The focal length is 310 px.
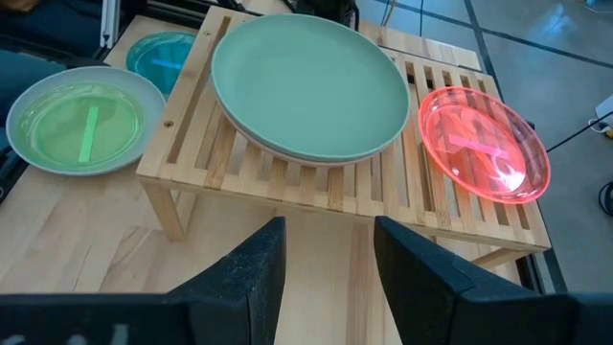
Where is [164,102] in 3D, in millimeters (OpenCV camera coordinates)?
(-217, -113, 482)

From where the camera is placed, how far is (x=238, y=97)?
253mm

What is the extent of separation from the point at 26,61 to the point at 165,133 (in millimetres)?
400

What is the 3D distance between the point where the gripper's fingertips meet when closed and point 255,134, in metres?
0.136

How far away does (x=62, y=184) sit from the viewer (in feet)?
1.319

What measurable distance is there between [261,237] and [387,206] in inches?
8.80

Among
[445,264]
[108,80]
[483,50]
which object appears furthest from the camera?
[483,50]

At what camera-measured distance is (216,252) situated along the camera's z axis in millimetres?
397

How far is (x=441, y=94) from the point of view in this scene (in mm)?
365

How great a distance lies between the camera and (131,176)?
42.6cm

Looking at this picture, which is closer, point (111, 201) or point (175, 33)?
point (111, 201)

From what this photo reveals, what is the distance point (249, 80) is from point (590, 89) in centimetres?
321.9

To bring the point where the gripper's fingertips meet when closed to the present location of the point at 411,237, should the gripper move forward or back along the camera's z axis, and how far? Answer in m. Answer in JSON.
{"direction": "back", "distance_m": 0.022}

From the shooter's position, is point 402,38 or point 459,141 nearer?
point 459,141

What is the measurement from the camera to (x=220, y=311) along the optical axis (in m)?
0.045

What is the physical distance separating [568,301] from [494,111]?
40.5 cm

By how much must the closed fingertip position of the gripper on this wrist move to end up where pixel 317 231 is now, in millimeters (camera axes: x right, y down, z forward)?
(10, 62, 333)

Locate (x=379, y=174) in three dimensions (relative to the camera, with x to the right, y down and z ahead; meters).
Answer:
(0.078, 0.000, 0.317)

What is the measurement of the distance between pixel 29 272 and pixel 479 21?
3.252 m

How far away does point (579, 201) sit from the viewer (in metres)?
1.764

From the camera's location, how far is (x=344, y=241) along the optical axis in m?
0.443

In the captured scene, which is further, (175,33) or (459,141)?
(175,33)

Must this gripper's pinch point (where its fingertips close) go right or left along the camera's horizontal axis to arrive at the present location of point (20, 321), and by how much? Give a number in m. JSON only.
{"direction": "left", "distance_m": 0.043}

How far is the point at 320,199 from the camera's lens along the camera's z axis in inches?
10.98

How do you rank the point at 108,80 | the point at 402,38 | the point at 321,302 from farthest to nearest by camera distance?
the point at 402,38, the point at 108,80, the point at 321,302

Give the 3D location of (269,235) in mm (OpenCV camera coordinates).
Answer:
(-10, 17, 88)

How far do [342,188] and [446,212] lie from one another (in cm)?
10.8
